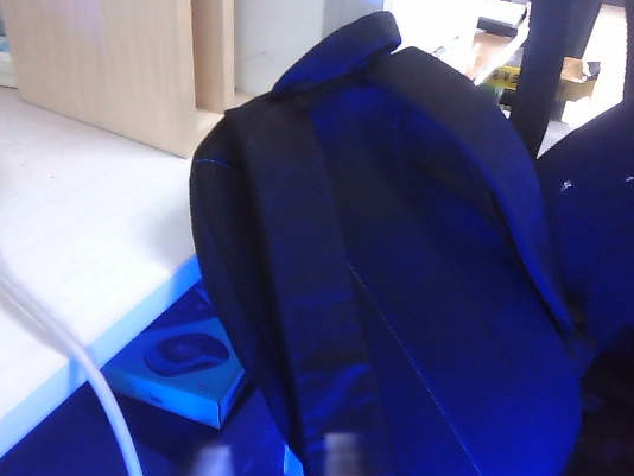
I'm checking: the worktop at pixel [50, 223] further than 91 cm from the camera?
No.
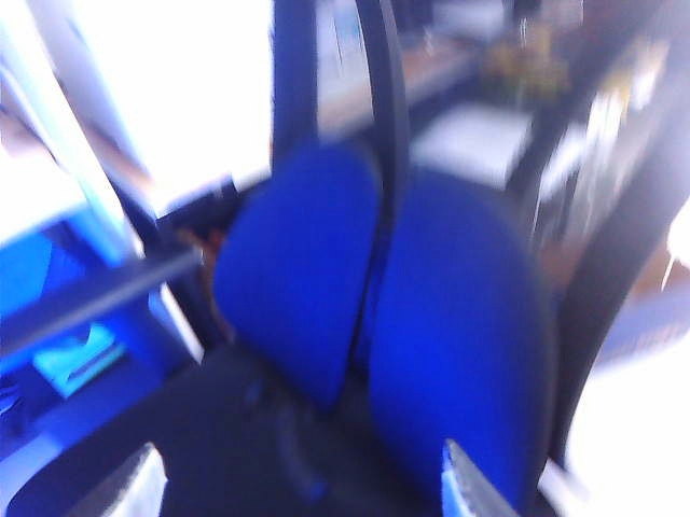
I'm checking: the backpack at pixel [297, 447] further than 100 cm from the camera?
No.
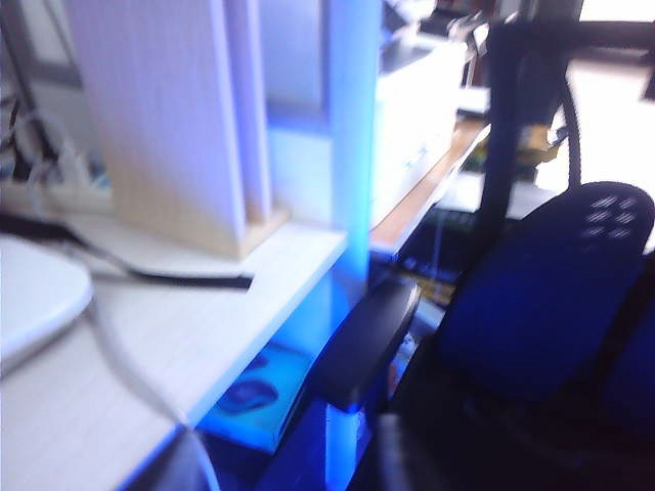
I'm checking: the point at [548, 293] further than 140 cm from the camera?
No.
